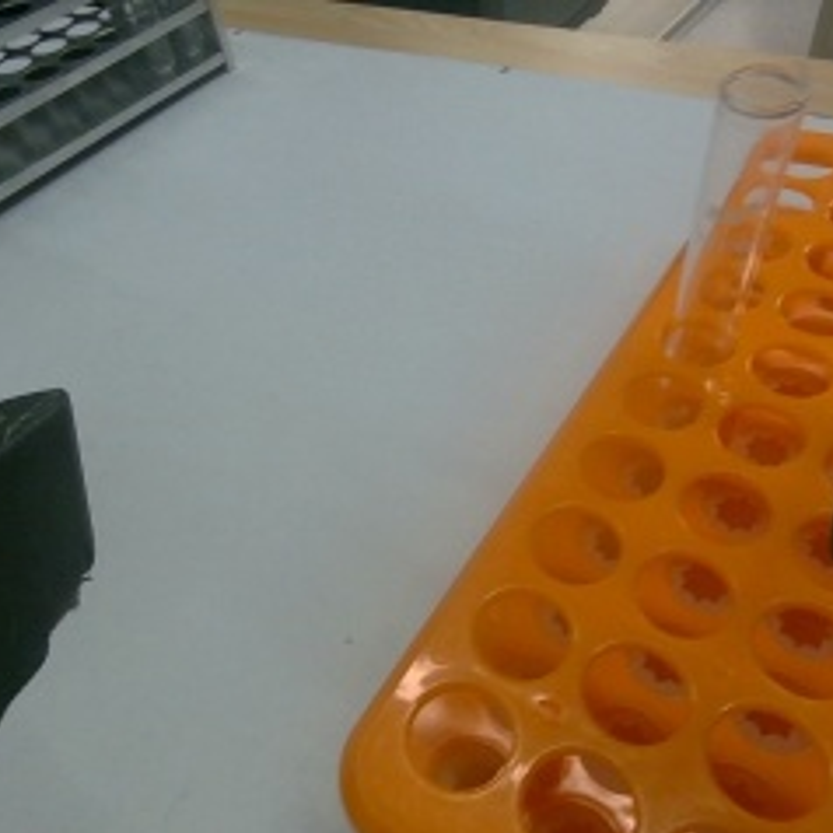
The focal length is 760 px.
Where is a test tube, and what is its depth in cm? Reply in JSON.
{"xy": [764, 92], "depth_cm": 13.5}
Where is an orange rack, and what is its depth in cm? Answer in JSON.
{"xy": [656, 687], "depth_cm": 13.7}
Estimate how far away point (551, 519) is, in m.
0.161
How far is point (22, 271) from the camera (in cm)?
33.8
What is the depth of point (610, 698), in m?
0.137
